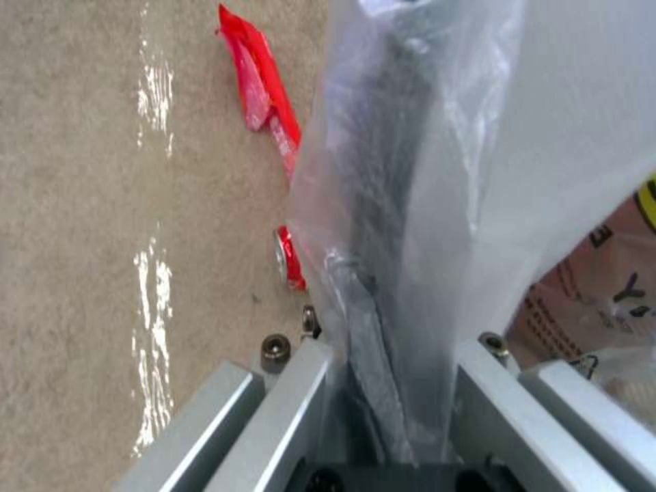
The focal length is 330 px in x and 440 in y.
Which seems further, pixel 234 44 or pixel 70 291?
pixel 234 44

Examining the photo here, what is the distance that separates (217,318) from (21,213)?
0.762 feet

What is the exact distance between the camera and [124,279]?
37.4 centimetres

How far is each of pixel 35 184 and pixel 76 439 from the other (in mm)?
218

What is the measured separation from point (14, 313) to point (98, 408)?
0.383 feet

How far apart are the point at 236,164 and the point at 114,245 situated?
0.157 m

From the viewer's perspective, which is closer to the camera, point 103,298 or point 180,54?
point 103,298

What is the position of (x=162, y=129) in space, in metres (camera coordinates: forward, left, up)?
(0.416, 0.209, 0.106)

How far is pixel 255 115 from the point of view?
0.421 m

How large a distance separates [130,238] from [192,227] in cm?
6.9

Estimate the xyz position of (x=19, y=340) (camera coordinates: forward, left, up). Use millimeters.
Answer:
(343, 322, -78)

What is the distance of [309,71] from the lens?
483 millimetres

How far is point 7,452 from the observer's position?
0.323 metres

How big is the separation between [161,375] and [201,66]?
297 millimetres

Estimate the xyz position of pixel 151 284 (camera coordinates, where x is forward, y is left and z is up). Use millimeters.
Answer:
(379, 203, -37)

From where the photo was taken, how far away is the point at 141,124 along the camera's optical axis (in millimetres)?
413

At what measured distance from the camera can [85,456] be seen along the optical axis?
1.095ft

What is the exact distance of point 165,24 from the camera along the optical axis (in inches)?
17.54

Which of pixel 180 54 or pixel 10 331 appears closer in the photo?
pixel 10 331

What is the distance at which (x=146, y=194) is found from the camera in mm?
397

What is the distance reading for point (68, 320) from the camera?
1.165 ft
